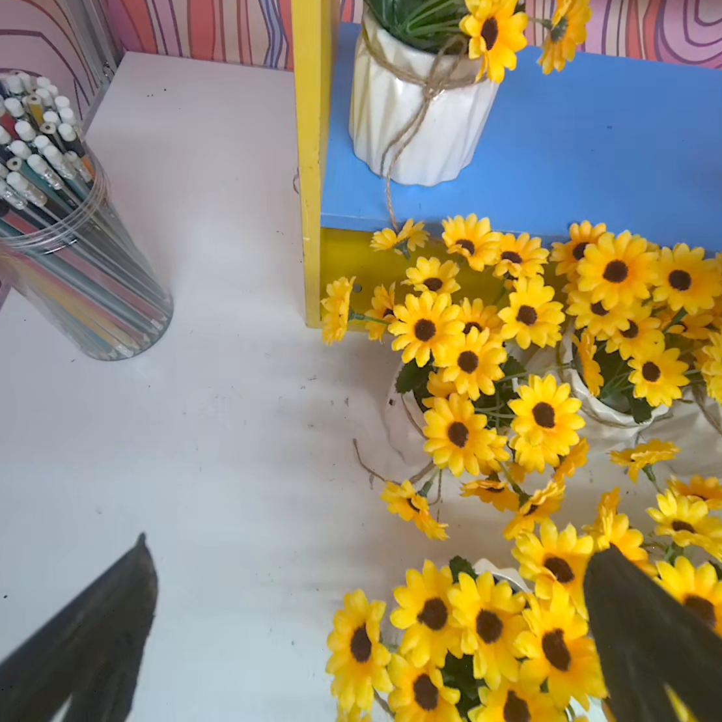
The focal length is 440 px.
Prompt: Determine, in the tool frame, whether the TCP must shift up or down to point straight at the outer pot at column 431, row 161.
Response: up

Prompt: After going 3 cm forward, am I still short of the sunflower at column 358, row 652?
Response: yes

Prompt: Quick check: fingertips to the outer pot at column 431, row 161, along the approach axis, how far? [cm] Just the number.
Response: 22.3

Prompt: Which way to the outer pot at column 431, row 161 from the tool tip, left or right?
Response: right

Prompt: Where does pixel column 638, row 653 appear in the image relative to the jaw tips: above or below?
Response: below

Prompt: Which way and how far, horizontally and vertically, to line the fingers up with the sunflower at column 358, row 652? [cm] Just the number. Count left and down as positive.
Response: 0.4, 11.1

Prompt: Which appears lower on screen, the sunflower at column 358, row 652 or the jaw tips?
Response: the sunflower at column 358, row 652

